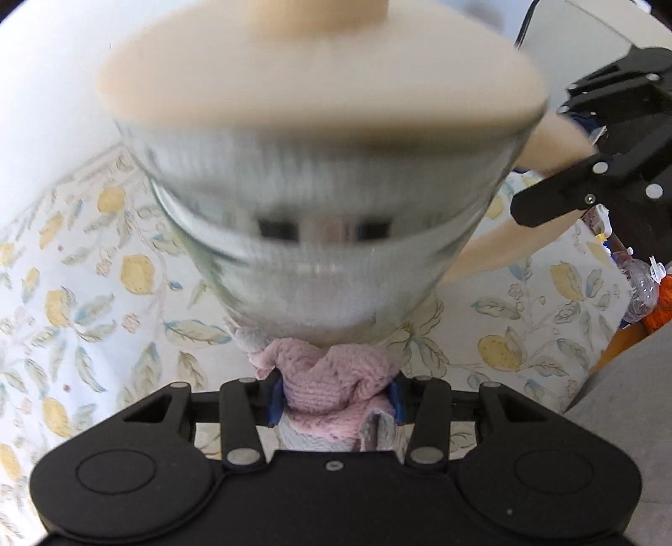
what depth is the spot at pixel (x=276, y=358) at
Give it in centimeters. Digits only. 12.4
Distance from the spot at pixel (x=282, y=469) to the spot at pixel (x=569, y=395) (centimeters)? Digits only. 24.4
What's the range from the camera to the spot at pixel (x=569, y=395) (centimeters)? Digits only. 19.1
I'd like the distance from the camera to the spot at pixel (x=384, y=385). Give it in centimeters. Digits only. 11.2
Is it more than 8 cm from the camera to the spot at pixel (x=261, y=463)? nope
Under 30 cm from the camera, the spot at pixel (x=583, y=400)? yep
